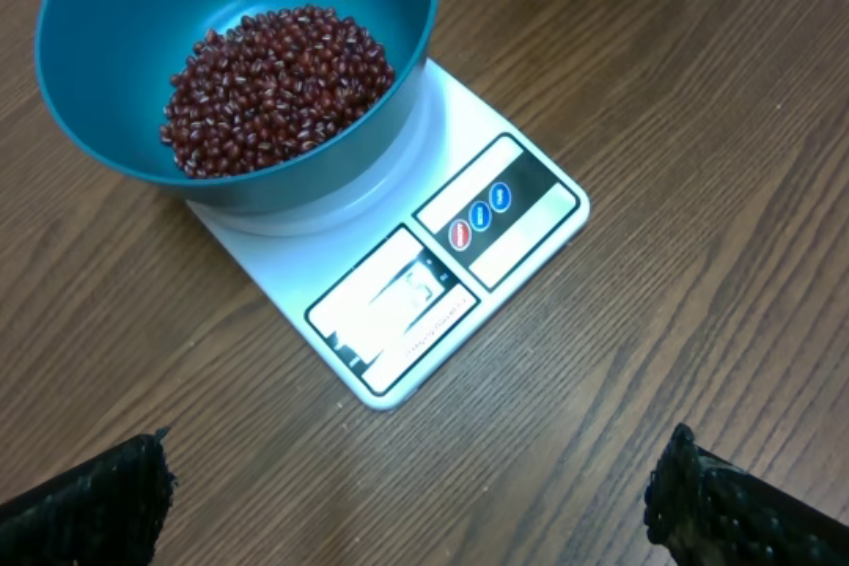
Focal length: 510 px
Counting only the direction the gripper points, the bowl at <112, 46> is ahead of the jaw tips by 19 cm.
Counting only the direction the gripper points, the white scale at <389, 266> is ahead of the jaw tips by 16 cm.
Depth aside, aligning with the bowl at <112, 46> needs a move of 14 cm left and 7 cm up.
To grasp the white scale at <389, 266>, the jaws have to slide left.
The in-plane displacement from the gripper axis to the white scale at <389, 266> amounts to 1 cm left and 3 cm down.
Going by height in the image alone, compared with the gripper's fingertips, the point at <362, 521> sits lower.
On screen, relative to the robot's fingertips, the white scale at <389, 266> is higher.
